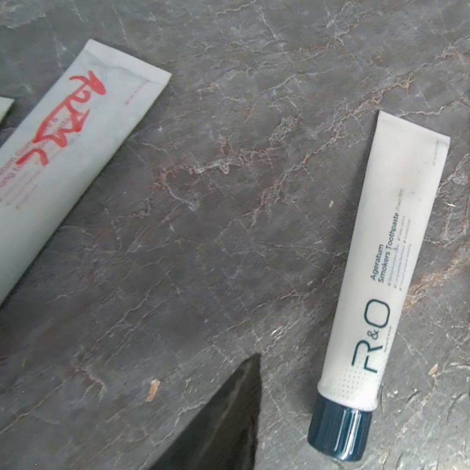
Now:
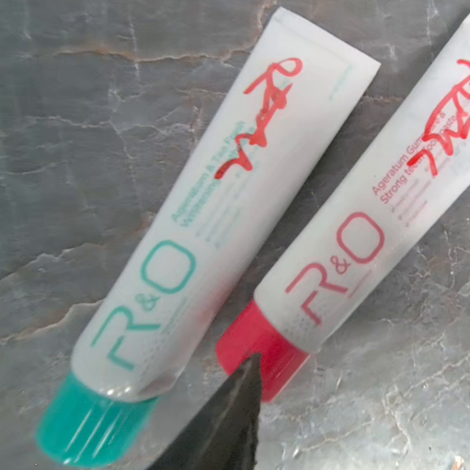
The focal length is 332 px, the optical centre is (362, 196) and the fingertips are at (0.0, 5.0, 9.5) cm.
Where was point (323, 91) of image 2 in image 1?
out of view
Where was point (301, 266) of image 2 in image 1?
out of view
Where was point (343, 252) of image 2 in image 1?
out of view
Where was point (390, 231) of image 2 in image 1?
out of view
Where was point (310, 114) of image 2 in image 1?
out of view
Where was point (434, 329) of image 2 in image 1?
[110, 287]
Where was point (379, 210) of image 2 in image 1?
out of view
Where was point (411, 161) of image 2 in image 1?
[20, 160]
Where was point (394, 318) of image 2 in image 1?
[69, 292]
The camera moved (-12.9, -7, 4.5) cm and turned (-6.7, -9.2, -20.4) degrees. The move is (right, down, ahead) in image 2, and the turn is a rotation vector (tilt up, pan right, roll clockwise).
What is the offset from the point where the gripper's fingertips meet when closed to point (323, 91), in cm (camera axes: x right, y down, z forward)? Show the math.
Match in image 1: out of view, so can't triangulate
Depth by eye ≈ 13.0 cm
Right of the camera ≈ -1.5 cm
Down from the camera ≈ -3.8 cm
Offset = (right, down, depth) − fingertips = (-1.5, -3.8, 13.0) − (0.0, 5.0, 9.5) = (-1.5, -8.8, 3.5) cm
Between the fingers? no
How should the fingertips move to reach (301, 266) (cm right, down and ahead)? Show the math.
Match in image 1: out of view, so can't triangulate
Depth by eye ≈ 11.3 cm
Right of the camera ≈ -2.1 cm
Down from the camera ≈ 2.2 cm
Offset = (right, down, depth) − fingertips = (-2.1, 2.2, 11.3) − (0.0, 5.0, 9.5) = (-2.1, -2.8, 1.8) cm
Between the fingers? no
